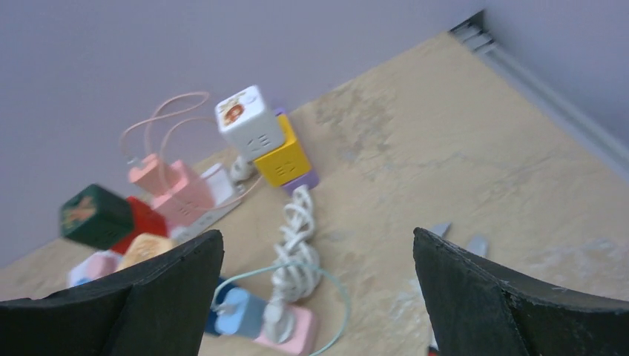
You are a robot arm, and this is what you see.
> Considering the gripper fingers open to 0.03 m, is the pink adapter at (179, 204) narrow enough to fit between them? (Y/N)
N.
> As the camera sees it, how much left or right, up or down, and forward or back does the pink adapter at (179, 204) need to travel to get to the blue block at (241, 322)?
Right 0.113 m / down 0.106 m / back 0.121 m.
